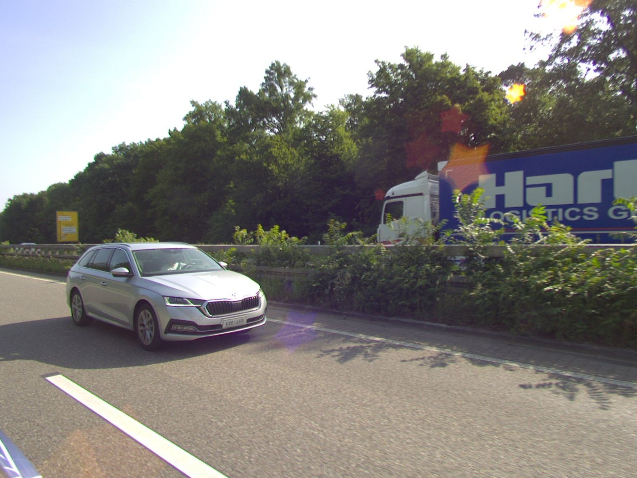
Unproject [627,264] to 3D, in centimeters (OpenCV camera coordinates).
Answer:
(406, 32, 537)

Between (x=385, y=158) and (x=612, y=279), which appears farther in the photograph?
(x=385, y=158)

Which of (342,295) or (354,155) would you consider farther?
(354,155)

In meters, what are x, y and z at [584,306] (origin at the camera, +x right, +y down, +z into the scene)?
(3.44, 0.84, 5.29)

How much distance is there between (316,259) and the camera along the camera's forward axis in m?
10.3

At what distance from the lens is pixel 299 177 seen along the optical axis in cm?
5360

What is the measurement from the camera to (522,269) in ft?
21.2

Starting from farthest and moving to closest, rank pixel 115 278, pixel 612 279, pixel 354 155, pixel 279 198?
pixel 279 198 > pixel 354 155 > pixel 115 278 > pixel 612 279

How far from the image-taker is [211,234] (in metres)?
57.1

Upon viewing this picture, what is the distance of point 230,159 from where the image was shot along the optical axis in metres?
61.9

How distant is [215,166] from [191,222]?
9245mm

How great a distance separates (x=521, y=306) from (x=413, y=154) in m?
32.1

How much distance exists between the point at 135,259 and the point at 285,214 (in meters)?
41.5

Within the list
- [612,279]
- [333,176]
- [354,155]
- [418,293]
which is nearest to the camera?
[612,279]

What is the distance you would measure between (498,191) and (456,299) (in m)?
9.32

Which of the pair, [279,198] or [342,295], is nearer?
[342,295]

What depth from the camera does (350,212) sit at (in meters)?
49.2

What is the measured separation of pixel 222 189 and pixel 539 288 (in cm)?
6023

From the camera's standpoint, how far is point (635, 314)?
201 inches

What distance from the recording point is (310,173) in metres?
49.6

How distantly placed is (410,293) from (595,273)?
273 centimetres

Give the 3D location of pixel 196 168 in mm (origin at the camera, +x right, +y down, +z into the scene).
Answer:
(-18418, -10385, 63438)

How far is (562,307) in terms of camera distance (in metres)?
5.47
